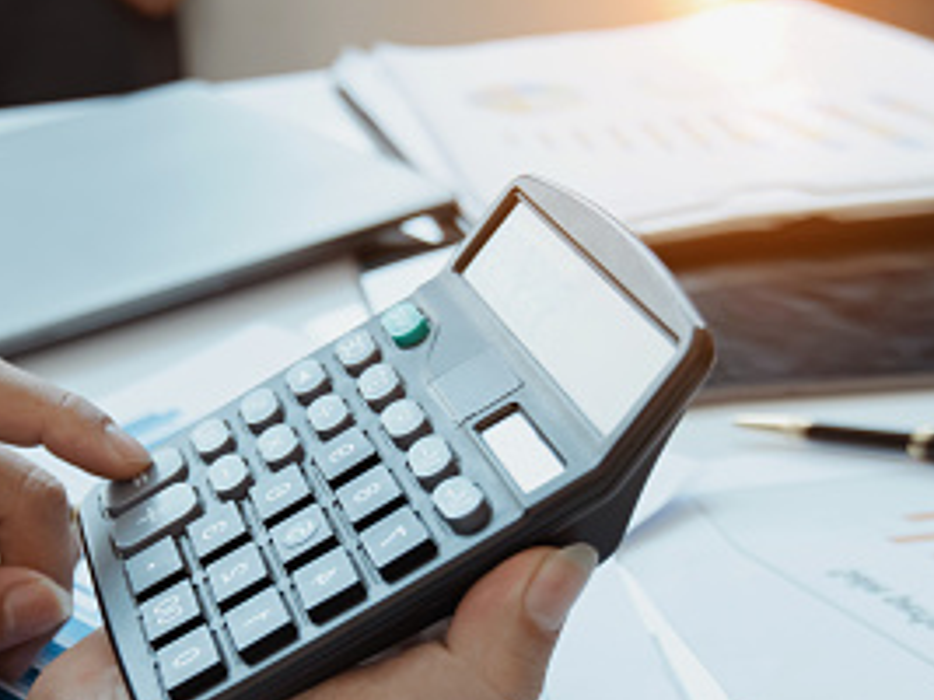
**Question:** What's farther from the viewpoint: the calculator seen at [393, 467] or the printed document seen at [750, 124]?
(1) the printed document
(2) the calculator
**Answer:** (1) the printed document

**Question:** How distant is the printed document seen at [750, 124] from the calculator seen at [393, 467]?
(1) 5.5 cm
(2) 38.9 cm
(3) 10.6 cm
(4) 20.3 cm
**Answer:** (2) 38.9 cm

